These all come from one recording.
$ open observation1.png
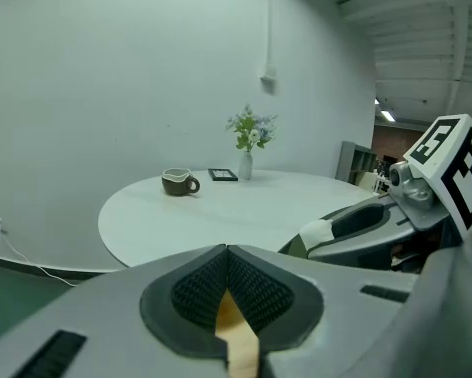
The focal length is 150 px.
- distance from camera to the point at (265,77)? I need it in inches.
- ~27.7 inches.
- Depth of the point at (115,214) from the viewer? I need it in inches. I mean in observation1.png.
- ~11.8 inches.
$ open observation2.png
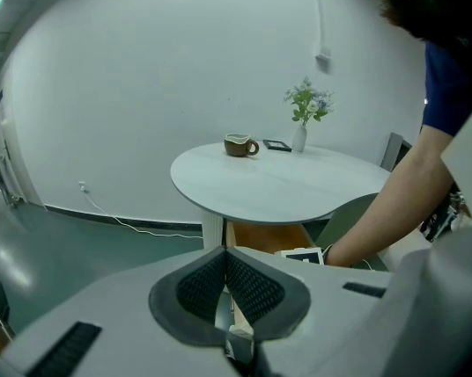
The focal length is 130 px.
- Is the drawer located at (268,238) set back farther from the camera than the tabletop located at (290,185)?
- Yes.
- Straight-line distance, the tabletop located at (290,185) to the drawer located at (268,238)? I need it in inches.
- ~8.8 inches.
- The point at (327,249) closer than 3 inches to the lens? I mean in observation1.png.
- No.
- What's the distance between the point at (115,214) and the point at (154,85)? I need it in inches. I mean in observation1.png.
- ~22.6 inches.
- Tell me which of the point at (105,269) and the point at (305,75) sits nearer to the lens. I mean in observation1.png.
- The point at (105,269).
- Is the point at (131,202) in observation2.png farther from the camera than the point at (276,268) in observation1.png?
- Yes.
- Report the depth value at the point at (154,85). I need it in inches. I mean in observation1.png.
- ~20.5 inches.
